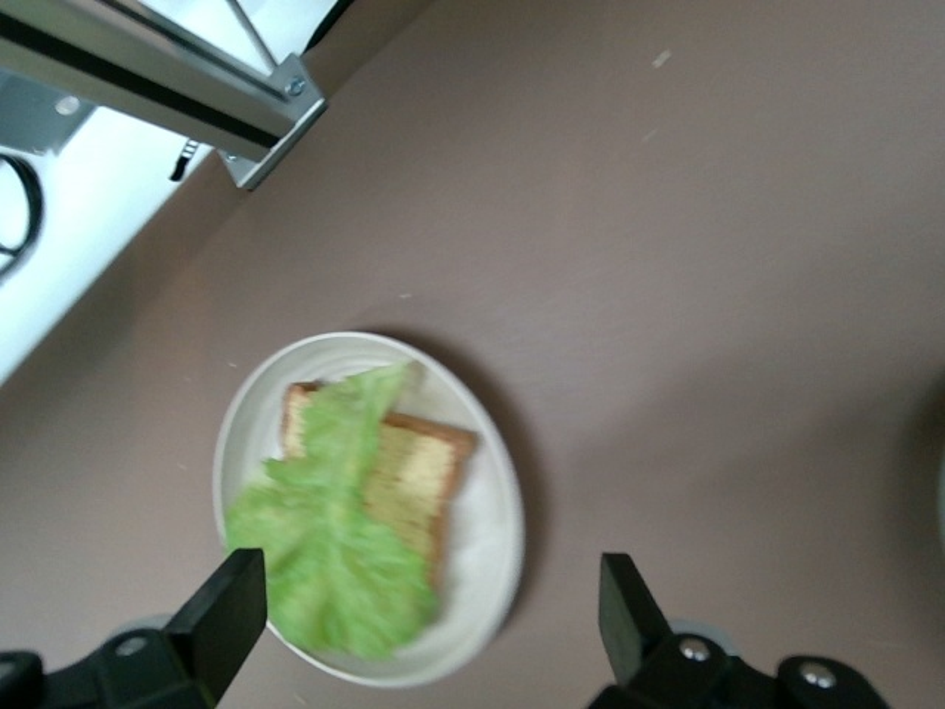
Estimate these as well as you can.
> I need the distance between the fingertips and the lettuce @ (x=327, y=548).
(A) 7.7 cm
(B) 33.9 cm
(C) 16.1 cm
(C) 16.1 cm
